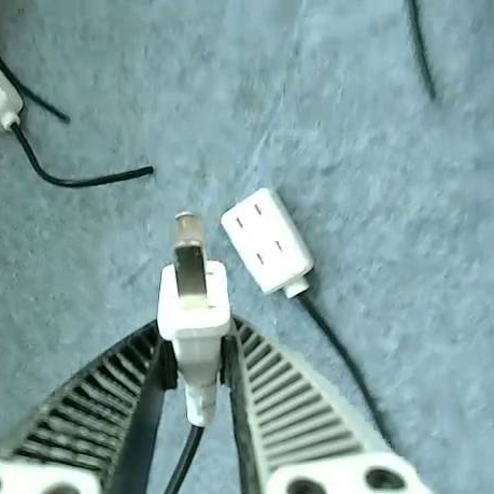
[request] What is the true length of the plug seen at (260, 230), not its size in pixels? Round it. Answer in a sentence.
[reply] The true length of the plug seen at (260, 230), not its pixel size, is 6 centimeters.
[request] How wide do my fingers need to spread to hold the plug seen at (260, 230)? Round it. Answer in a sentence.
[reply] A gripper closing on the plug seen at (260, 230) needs an opening of about 3 centimeters.
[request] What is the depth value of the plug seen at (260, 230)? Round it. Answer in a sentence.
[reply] The distance from the camera to the plug seen at (260, 230) is 25 centimeters.
